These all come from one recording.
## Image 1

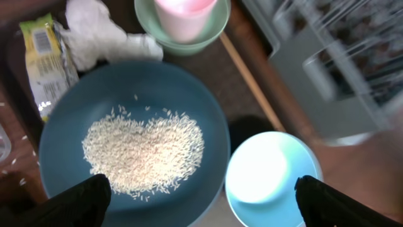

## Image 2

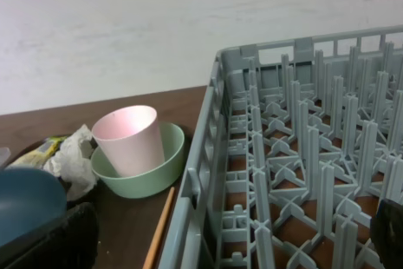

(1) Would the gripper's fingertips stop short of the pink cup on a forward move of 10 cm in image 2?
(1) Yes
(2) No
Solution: (1)
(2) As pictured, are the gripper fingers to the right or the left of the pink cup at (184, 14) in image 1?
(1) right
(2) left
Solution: (1)
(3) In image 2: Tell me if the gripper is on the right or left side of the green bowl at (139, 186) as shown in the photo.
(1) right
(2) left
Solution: (1)
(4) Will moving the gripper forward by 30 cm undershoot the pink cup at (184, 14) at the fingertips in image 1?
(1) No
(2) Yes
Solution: (1)
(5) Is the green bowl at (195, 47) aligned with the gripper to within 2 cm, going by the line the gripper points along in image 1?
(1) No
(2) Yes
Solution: (1)
